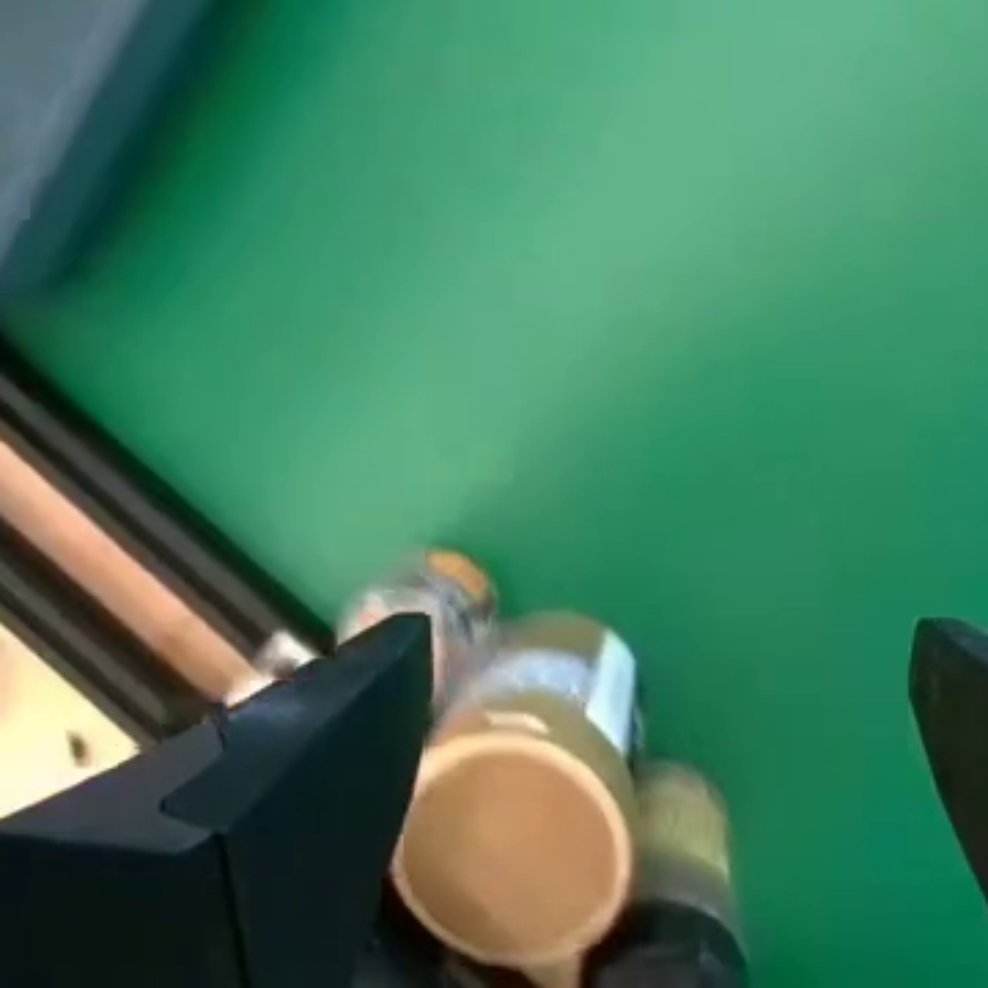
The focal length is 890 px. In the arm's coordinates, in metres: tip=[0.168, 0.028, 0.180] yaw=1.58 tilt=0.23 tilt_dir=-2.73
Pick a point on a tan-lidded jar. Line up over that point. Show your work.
Tan-lidded jar: pixel (517, 846)
Where the gripper would land: (649, 472)
Gap right in the picture ≈ -0.030 m
Gap up in the picture ≈ -0.071 m
Picture right, in the arm's axes = (cos(yaw), sin(yaw)) = (cos(1.58), sin(1.58)) = (-0.009, 1.000)
Picture up, in the arm's axes = (-sin(yaw), cos(yaw)) = (-1.000, -0.009)
Move = gap right × picture right + gap up × picture up = -0.030 × (-0.009, 1.000) + (-0.071) × (-1.000, -0.009) = (0.071, -0.029) m
Goal = tip + move = (0.168, 0.028) + (0.071, -0.029) = (0.239, -0.001) m
Distance to move = √(0.071² + (-0.029)²) = 0.077 m
Lined up already (within 0.02 m)? 0.077 ≥ 0.02, so no
